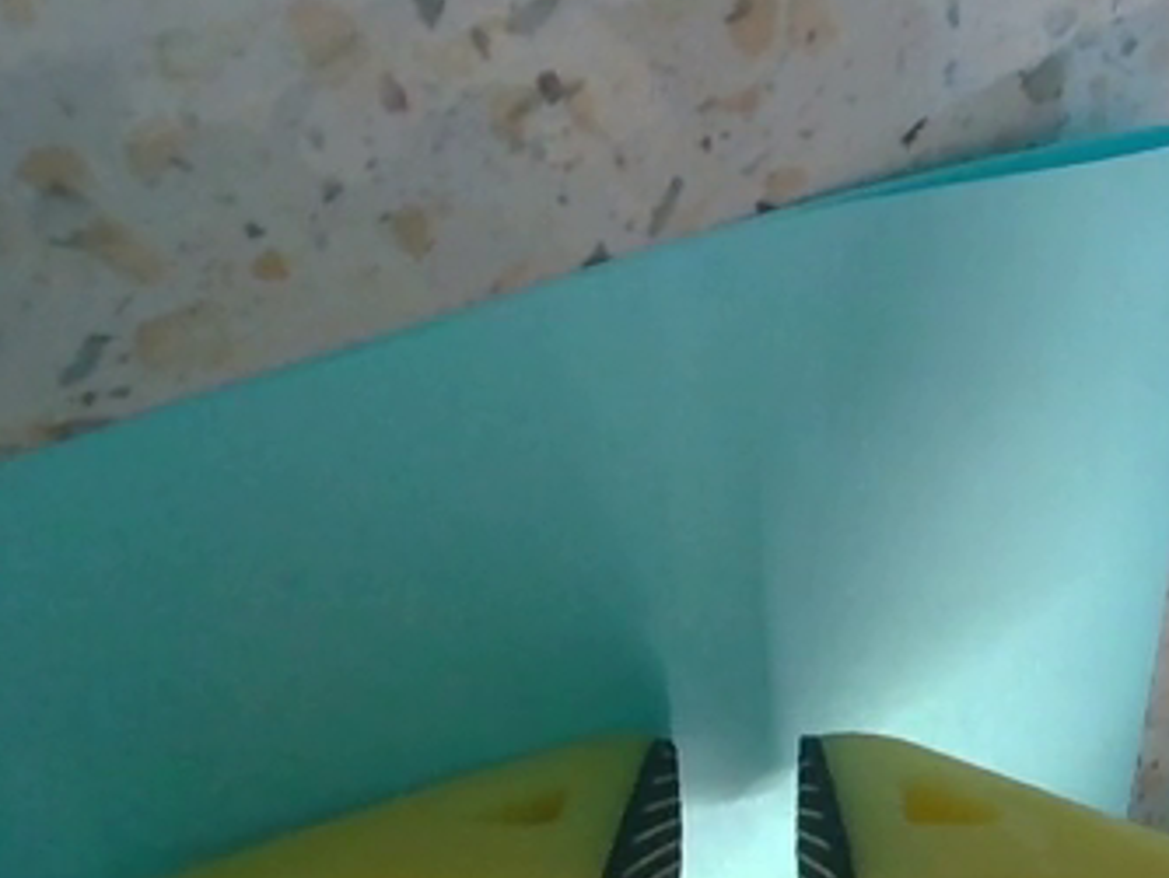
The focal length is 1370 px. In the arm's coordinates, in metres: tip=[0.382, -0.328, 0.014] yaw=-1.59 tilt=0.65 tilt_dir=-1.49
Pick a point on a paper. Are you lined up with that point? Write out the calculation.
Paper: pixel (831, 466)
Going straight down, the gripper lands at: (706, 770)
Gap right in the picture ≈ 0.010 m
Gap up in the picture ≈ 0.021 m
Picture right, in the arm's axes = (cos(yaw), sin(yaw)) = (cos(-1.59), sin(-1.59)) = (-0.019, -1.000)
Picture up, in the arm's axes = (-sin(yaw), cos(yaw)) = (1.000, -0.019)
Move = gap right * picture right + gap up * picture up = 0.010 * (-0.019, -1.000) + 0.021 * (1.000, -0.019) = (0.021, -0.010) m
Goal = tip + move = (0.382, -0.328) + (0.021, -0.010) = (0.403, -0.338) m
Distance to move = sqrt(0.021^2 + (-0.010)^2) = 0.023 m
Lined up (within 0.02 m)? 0.023 >= 0.02, so no
